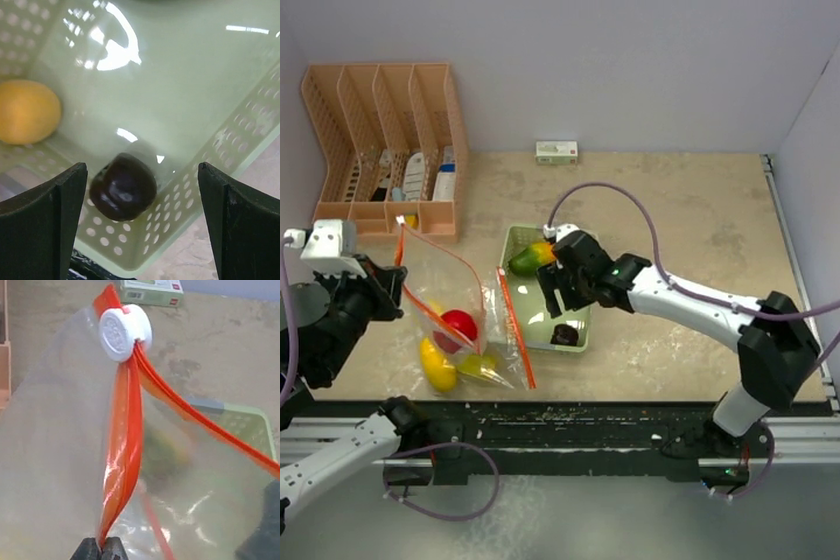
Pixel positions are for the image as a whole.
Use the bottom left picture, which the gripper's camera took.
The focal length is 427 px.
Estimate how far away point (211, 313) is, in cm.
79.0
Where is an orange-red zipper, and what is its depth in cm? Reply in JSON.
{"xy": [122, 443], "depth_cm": 12.7}
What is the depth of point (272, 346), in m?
0.790
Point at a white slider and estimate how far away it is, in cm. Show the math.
Position in the image: (125, 328)
Endpoints: (100, 343), (147, 319)
Size in the image = √((147 − 100)² + (343 − 319)²) = 53 px
Real size ≈ 1.5 cm
Distance from the camera = focal length × real size / size in the image = 427 × 1.5 / 53 = 12.1 cm
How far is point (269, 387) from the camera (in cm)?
73.6
